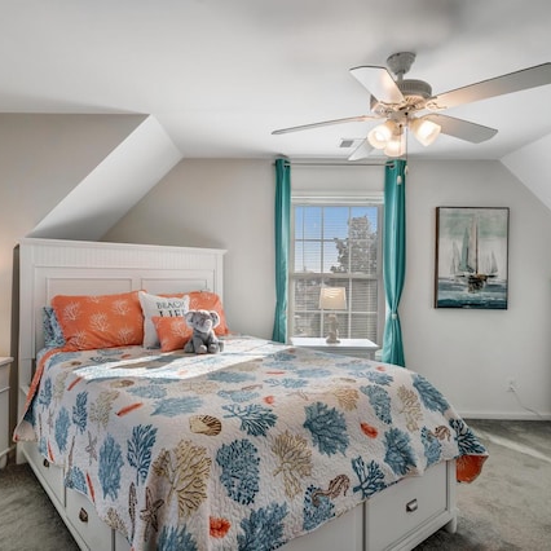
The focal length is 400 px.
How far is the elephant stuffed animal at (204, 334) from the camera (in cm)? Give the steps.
Endpoints: (204, 310), (204, 354)
Physical span ≈ 28.1 cm
Apparent span = 354 − 310 = 44 px
Depth = focal length × physical span ÷ apparent span = 400 × 28.1 ÷ 44 = 255.5 cm
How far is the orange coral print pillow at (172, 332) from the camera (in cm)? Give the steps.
Endpoints: (156, 332), (192, 332)
Physical span ≈ 23.5 cm
Apparent span = 192 − 156 = 36 px
Depth = focal length × physical span ÷ apparent span = 400 × 23.5 ÷ 36 = 261.1 cm
